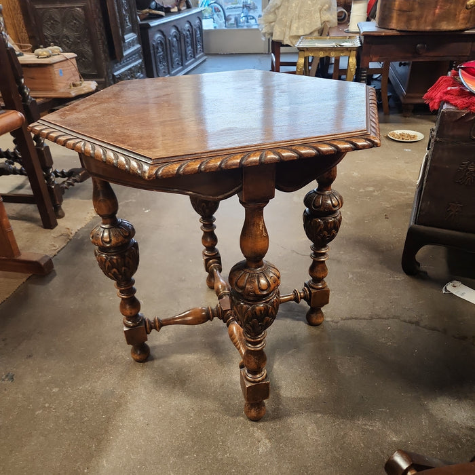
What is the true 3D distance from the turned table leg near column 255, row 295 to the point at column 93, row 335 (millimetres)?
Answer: 756 millimetres
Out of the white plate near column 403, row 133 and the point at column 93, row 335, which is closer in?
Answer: The point at column 93, row 335
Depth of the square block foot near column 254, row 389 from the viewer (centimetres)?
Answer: 161.1 centimetres
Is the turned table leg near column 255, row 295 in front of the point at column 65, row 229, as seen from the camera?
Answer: Yes
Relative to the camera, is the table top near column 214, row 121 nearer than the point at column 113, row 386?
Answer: Yes
